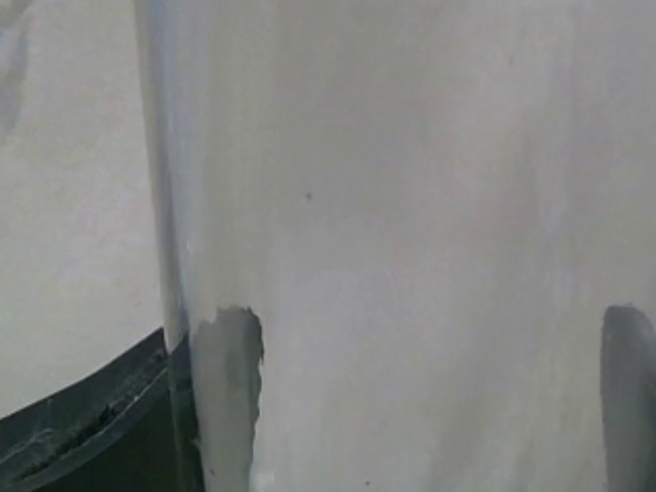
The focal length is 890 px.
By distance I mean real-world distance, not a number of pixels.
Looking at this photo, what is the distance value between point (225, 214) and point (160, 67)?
0.053m

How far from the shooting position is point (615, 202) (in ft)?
0.778

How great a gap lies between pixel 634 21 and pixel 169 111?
0.145 metres

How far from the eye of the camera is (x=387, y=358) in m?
0.257

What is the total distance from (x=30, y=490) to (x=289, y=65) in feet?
0.678

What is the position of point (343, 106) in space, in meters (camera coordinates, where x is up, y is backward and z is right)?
(0.042, -0.266, 0.005)

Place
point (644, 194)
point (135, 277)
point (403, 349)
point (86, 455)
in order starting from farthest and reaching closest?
point (135, 277) > point (403, 349) > point (644, 194) > point (86, 455)

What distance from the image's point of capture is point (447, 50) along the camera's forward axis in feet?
0.843

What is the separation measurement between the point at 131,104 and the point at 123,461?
8.29 inches

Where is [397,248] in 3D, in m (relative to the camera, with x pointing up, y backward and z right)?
(0.000, -0.258, 0.021)

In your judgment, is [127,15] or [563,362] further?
[127,15]

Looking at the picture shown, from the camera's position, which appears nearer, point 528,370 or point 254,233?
point 528,370

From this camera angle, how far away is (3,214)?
0.309m

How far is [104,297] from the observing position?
29.3 cm

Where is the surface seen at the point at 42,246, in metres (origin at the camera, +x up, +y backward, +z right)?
(0.001, -0.303, -0.089)

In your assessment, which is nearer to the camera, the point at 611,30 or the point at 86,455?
the point at 86,455

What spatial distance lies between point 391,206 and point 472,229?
25 mm

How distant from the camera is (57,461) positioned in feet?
0.292

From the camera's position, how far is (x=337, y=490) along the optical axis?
0.258 meters

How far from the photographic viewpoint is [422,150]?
0.257 metres

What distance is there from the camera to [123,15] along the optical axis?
300mm

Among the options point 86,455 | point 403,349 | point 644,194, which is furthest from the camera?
point 403,349

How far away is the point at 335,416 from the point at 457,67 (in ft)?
0.348
